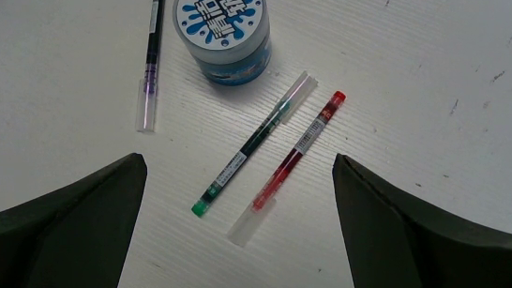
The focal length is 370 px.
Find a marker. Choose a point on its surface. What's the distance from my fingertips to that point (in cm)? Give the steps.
Where the fingertips would meet: at (238, 163), depth ≈ 14.9 cm
Marker: at (242, 230), depth ≈ 28.1 cm
Forward = object depth - fingertip depth = 28.1 - 14.9 = 13.2 cm
Right of the fingertips ≈ -0.3 cm
Down from the fingertips ≈ 6.6 cm
Straight-line distance = √(forward² + right² + down²) = √(13.2² + (-0.3)² + 6.6²) = 14.8 cm
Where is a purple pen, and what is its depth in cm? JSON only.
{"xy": [148, 84], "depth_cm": 30.3}
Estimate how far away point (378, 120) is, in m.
0.291
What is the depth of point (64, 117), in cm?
31.1
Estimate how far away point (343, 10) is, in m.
0.313
